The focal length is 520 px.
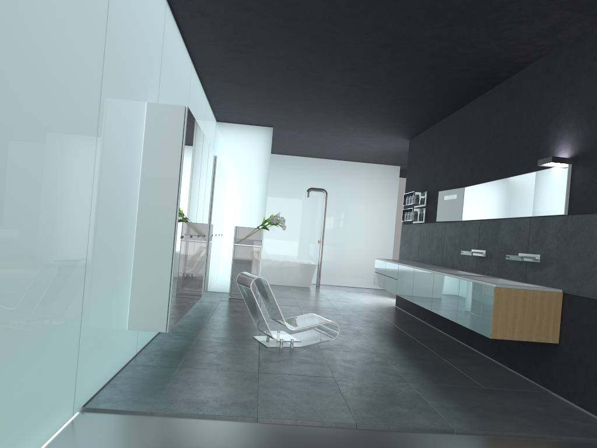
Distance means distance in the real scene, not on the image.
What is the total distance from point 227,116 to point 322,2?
235 inches

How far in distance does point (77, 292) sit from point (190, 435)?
125 centimetres

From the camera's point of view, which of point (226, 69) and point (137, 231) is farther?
point (226, 69)

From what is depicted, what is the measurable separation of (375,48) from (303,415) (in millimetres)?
4469

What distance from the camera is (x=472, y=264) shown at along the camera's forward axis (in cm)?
766

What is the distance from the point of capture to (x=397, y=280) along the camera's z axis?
8.97m

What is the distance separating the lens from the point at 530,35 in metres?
5.61

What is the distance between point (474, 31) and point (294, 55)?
2335mm

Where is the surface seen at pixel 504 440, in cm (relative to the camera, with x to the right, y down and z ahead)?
(158, 157, 396)

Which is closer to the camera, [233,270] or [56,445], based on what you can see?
[56,445]

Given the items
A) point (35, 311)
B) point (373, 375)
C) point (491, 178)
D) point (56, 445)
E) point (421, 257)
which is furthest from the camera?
point (421, 257)

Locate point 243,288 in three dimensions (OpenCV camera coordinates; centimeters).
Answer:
(-69, 68, 657)

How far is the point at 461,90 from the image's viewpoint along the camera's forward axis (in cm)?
773

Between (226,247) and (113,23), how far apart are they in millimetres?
7915

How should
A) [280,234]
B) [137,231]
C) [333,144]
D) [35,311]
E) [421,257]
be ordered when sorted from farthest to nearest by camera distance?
[280,234] > [333,144] > [421,257] > [137,231] > [35,311]

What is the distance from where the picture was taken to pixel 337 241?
51.0 feet

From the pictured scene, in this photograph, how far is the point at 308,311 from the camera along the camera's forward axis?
973cm

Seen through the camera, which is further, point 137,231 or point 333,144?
point 333,144

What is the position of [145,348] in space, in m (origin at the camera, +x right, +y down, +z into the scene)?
(-1.72, 1.27, 5.80)

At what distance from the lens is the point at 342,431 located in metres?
3.85

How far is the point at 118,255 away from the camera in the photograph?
14.7ft

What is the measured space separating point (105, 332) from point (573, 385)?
442 centimetres

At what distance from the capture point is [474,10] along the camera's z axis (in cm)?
514
